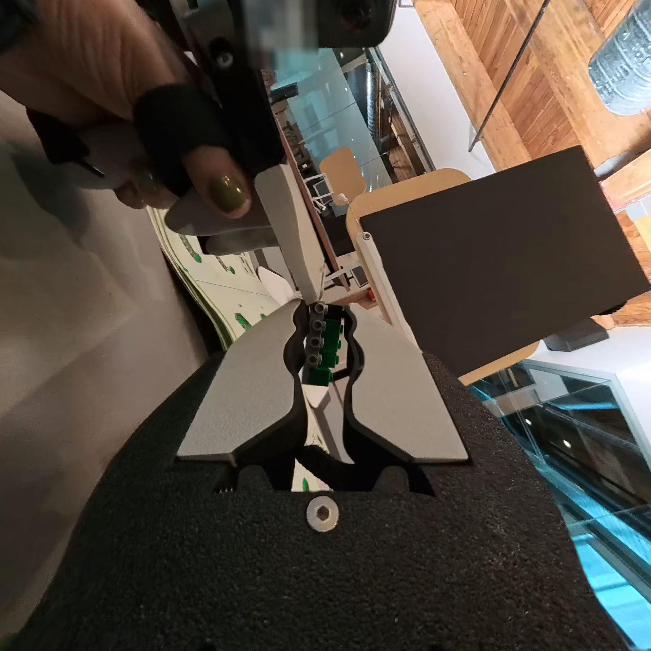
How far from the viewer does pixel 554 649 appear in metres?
0.036

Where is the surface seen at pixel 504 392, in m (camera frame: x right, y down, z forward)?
(2.409, 0.902, 3.680)

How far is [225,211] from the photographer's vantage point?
0.359 ft

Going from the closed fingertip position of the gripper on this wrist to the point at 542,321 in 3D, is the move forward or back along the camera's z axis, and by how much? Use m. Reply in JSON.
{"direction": "forward", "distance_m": 0.298}

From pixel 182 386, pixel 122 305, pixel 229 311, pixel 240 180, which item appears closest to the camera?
pixel 182 386

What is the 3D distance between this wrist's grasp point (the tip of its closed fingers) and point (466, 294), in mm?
365

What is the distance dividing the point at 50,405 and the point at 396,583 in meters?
0.131

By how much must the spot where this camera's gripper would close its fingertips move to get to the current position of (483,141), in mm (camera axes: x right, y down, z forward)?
(2060, -2391, 3422)

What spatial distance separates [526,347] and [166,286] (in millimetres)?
499

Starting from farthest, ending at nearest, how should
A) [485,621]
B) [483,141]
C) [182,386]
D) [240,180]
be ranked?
[483,141]
[240,180]
[182,386]
[485,621]

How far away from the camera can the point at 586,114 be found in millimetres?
2270

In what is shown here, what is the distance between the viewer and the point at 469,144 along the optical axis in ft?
12.010

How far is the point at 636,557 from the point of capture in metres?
3.304

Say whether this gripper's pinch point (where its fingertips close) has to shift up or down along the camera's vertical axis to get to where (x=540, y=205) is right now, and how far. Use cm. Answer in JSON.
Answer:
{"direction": "up", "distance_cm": 19.6}

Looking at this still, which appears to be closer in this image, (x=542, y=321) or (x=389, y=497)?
(x=389, y=497)

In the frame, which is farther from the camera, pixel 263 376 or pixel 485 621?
pixel 263 376

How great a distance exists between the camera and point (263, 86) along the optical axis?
0.100 metres

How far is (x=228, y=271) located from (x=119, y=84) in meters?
0.204

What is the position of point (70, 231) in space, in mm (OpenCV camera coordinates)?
(-131, -48, 140)

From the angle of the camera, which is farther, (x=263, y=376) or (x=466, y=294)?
(x=466, y=294)

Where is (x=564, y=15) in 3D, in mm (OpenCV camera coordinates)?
(2034, -2640, 2323)

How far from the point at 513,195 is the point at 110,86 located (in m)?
0.559

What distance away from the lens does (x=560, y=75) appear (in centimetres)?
232.5

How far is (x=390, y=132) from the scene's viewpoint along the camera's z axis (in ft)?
14.830

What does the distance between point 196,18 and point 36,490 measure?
0.166 metres

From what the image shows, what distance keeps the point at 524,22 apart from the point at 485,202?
353.5 centimetres

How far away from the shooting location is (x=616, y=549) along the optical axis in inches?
140.83
